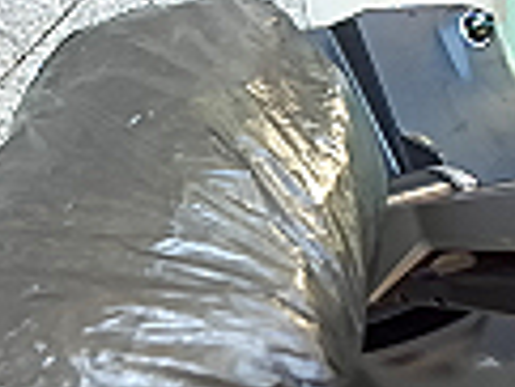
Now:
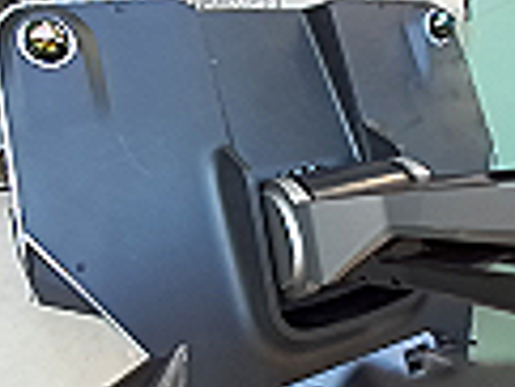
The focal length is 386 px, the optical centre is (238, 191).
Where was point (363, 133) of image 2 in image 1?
[402, 146]
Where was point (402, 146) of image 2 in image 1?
[444, 155]
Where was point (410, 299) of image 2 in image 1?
[468, 321]
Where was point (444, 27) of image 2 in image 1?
[482, 27]
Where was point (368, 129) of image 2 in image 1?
[406, 140]
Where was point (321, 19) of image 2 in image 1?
[349, 34]
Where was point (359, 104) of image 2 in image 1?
[393, 113]
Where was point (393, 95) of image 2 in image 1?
[432, 103]
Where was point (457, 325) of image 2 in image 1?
out of view
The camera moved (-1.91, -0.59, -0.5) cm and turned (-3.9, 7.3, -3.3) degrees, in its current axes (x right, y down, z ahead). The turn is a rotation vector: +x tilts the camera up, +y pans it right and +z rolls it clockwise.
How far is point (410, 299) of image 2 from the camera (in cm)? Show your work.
In image 1: (468, 321)
Lens distortion: small
With the camera's turn undone = (468, 321) rotated by (3.9, -7.3, 3.3) degrees = (396, 296)
Parallax in x = 396 - 410 = -14 px
Pixels from centre = 396 - 238 = 158 px
Depth = (focal length × move right - pixels from centre × move ahead) / parallax = (386 × (-1.91) - 158 × (-0.5)) / (-14) = (-737.26 - (-79)) / (-14) = -658.26 / (-14) = 47.0 cm
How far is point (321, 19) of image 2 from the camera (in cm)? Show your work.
In image 1: (349, 34)
Lens distortion: small
With the camera's turn undone = (349, 34) rotated by (3.9, -7.3, 3.3) degrees = (309, 13)
Parallax in x = 309 - 321 = -12 px
Pixels from centre = 309 - 238 = 71 px
Depth = (focal length × move right - pixels from centre × move ahead) / parallax = (386 × (-1.91) - 71 × (-0.5)) / (-12) = (-737.26 - (-35.5)) / (-12) = -701.76 / (-12) = 58.5 cm
